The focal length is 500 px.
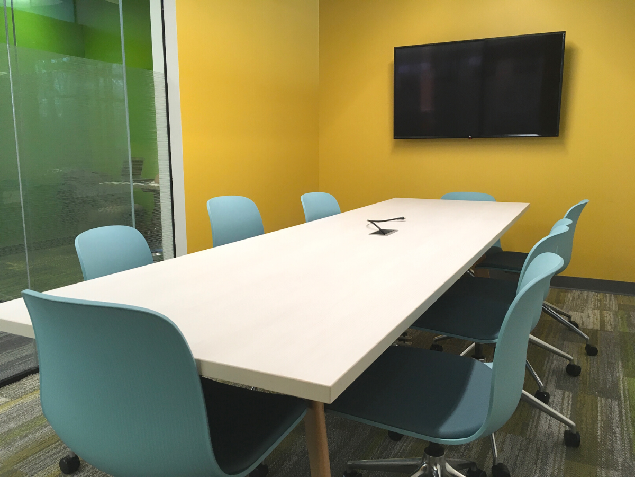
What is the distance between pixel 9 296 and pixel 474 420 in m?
2.46

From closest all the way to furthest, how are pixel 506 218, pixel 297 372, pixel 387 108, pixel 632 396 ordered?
pixel 297 372 → pixel 632 396 → pixel 506 218 → pixel 387 108

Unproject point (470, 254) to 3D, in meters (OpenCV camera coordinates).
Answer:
(0.64, 0.07, 2.10)

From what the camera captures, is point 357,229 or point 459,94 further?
point 459,94

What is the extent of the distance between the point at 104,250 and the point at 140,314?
1.29m

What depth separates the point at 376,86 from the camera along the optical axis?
210 inches

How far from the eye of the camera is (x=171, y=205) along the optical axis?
3922mm

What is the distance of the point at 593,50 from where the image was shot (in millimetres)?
4367

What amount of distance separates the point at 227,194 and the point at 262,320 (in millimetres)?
3298

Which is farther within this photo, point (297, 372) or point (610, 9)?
point (610, 9)

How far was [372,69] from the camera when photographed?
532 cm

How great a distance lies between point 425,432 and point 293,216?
4241mm

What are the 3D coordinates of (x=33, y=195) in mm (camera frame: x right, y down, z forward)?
(-1551, -236, 2752)

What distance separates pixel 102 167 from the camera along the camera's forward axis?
3.17 meters

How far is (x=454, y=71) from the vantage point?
487cm

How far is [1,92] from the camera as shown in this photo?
8.43 feet

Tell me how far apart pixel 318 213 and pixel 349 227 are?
35.8 inches

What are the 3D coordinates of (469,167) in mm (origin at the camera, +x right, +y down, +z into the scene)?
(1512, -702, 5004)

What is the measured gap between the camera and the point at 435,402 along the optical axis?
4.78ft

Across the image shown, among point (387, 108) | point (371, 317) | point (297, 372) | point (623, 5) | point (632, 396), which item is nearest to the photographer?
point (297, 372)

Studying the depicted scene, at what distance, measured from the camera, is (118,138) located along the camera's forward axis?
3.29 metres

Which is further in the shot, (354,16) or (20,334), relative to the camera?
(354,16)

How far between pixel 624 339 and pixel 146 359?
3.38m
